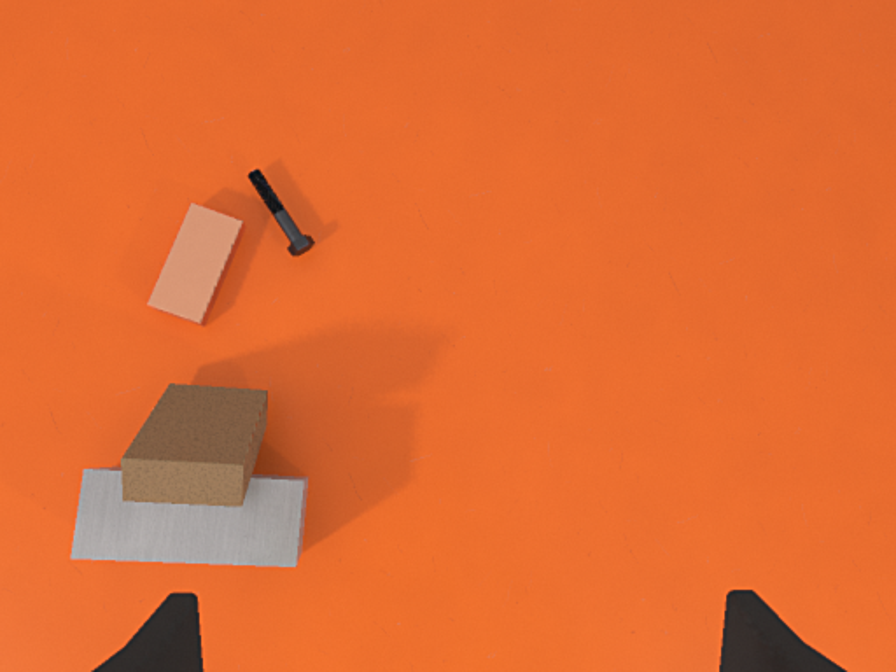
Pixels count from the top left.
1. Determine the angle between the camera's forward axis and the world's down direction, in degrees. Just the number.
12
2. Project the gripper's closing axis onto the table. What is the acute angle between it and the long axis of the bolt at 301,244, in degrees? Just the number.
56
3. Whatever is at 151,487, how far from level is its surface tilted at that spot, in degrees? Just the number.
31
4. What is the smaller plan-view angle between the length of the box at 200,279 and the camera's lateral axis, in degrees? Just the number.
71
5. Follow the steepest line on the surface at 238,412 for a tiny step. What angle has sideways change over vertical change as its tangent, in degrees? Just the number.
31
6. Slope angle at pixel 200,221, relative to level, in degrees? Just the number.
0
